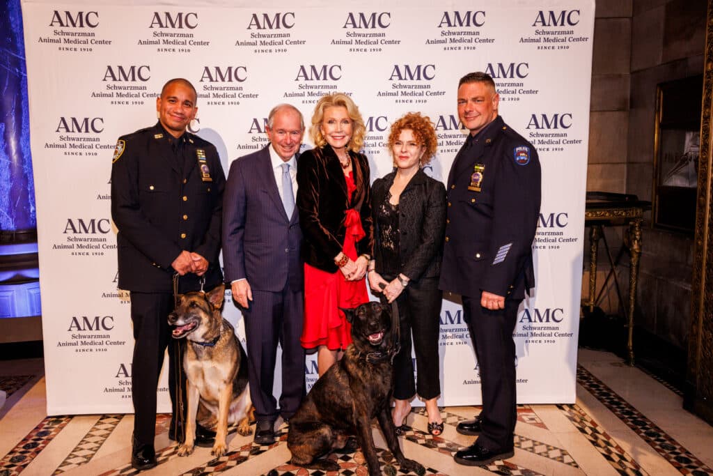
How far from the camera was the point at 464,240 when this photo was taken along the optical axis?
306cm

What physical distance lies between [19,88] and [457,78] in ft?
13.7

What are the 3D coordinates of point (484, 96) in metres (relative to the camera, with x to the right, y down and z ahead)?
(0.69, -0.76, 3.06)

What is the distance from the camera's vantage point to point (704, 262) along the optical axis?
3.64m

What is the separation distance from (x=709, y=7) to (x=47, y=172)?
4286 mm

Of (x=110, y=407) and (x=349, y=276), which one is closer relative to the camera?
(x=349, y=276)

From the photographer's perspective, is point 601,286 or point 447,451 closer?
point 447,451

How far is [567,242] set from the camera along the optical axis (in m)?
3.84

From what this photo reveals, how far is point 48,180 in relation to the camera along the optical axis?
3.65 meters

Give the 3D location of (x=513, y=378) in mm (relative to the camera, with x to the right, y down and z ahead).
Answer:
(852, 760, 3082)

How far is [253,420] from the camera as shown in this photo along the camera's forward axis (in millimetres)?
3582

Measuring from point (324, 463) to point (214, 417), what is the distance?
0.82m

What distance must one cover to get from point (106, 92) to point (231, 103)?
791 mm

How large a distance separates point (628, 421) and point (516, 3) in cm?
278

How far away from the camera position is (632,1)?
554 centimetres

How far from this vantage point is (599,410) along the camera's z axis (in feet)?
12.5

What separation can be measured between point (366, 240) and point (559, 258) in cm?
143

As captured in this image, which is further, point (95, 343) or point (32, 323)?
point (32, 323)

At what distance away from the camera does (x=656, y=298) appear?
516 centimetres

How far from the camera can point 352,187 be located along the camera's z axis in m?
3.28

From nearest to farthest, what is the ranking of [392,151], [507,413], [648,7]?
[507,413] → [392,151] → [648,7]

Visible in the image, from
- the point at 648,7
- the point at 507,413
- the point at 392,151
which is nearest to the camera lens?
the point at 507,413

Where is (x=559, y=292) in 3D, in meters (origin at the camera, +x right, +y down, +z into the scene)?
(1.39, 0.37, 3.89)
